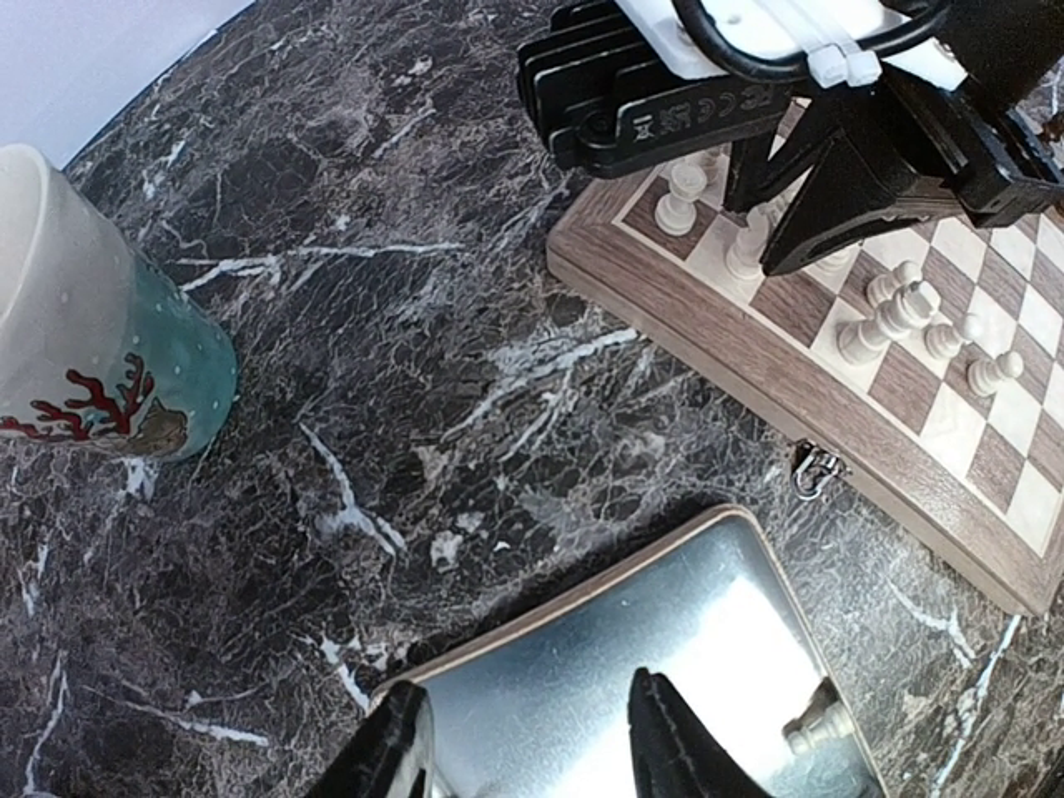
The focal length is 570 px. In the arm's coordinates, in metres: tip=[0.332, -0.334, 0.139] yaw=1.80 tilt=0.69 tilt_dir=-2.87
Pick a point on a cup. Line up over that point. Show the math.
Cup: at (100, 333)
Going straight down, the gripper lands at: (542, 624)
Gap right in the image ≈ -0.131 m
Gap up in the image ≈ 0.088 m
Image right, in the arm's axes = (cos(yaw), sin(yaw)) = (cos(1.80), sin(1.80)) = (-0.227, 0.974)
Image up, in the arm's axes = (-sin(yaw), cos(yaw)) = (-0.974, -0.227)
Move = gap right · image right + gap up · image up = -0.131 · (-0.227, 0.974) + 0.088 · (-0.974, -0.227) = (-0.056, -0.148) m
New position = tip + move = (0.332, -0.334) + (-0.056, -0.148) = (0.276, -0.482) m
Length of the move = √((-0.056)² + (-0.148)²) = 0.158 m
Lined up before moving (within 0.02 m)? 0.158 ≥ 0.02, so no
